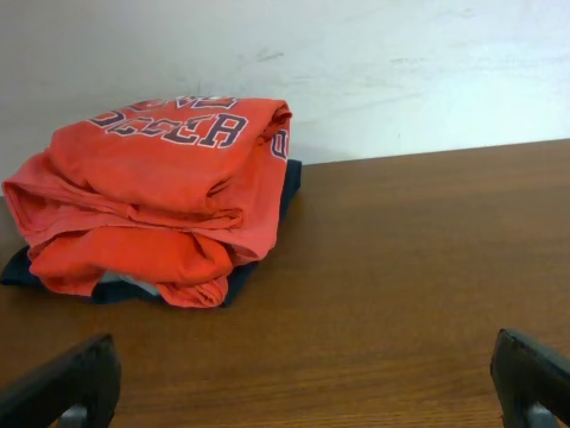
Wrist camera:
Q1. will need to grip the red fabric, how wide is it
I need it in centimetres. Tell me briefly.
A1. Approximately 23.9 cm.

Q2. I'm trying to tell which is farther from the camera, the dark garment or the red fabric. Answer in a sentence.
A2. The dark garment is more distant.

